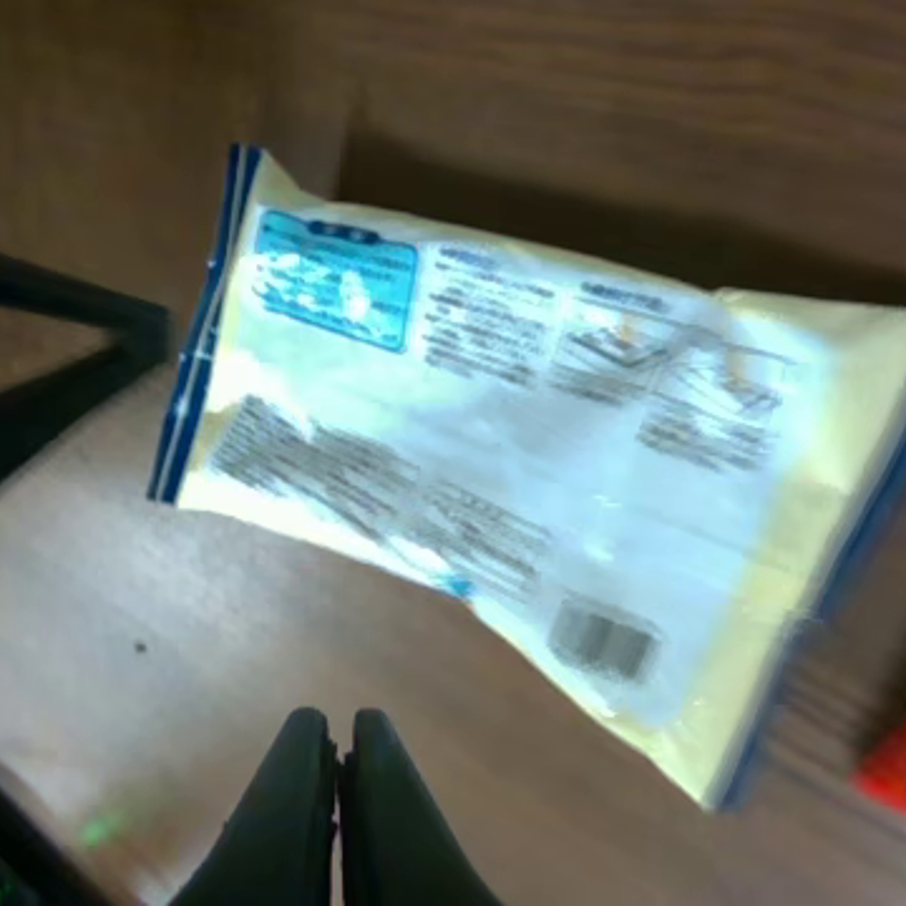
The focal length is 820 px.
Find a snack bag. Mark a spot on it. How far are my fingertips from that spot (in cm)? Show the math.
Where the fingertips would meet: pixel (330, 750), depth ≈ 9.5 cm
Snack bag: pixel (595, 441), depth ≈ 21.5 cm
Forward = object depth - fingertip depth = 21.5 - 9.5 = 12.0 cm
Right of the fingertips ≈ 6.9 cm
Down from the fingertips ≈ -3.7 cm
Distance = sqrt(forward^2 + right^2 + down^2) = sqrt(12.0^2 + 6.9^2 + (-3.7)^2) = 14.3 cm
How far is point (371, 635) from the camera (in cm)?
32.1
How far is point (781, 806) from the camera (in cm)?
23.8
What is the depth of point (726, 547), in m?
0.203
